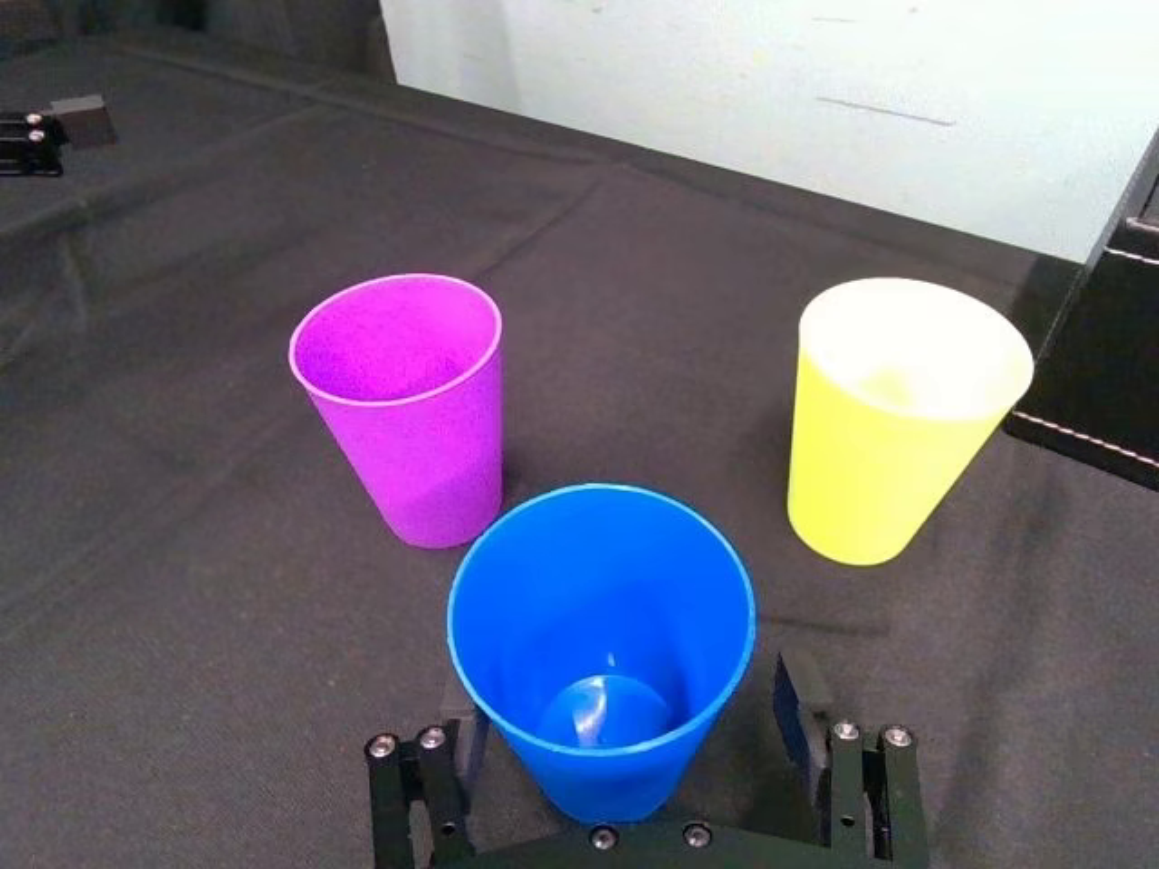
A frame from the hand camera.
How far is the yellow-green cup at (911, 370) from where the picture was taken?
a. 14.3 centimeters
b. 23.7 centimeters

b.

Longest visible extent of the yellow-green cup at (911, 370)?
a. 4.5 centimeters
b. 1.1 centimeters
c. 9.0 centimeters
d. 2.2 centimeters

c.

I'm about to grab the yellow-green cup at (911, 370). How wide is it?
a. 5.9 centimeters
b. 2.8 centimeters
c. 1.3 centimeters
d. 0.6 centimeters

a.

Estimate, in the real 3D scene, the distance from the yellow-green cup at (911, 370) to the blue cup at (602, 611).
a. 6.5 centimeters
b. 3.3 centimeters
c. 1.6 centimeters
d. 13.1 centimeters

d.

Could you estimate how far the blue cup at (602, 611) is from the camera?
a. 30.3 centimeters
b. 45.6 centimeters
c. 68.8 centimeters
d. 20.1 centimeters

d.

